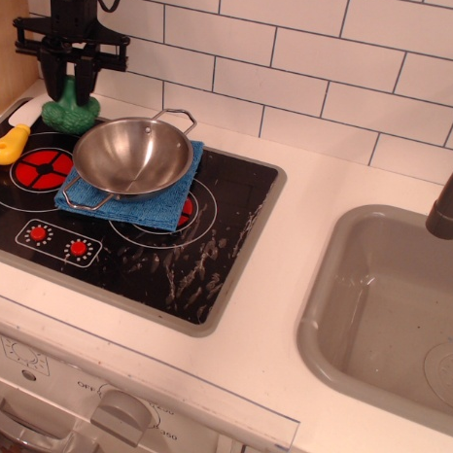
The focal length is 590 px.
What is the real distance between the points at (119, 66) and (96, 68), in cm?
2.0
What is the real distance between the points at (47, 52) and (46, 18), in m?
0.032
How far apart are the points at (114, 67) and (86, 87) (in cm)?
3.1
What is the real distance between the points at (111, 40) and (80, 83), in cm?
4.9
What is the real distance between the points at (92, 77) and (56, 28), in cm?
5.1
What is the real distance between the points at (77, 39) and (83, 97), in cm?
5.7
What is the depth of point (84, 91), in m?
0.531
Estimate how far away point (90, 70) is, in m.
0.513
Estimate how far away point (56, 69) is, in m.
0.525
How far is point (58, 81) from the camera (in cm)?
53.8
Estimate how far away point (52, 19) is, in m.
0.490
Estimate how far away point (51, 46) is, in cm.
51.2
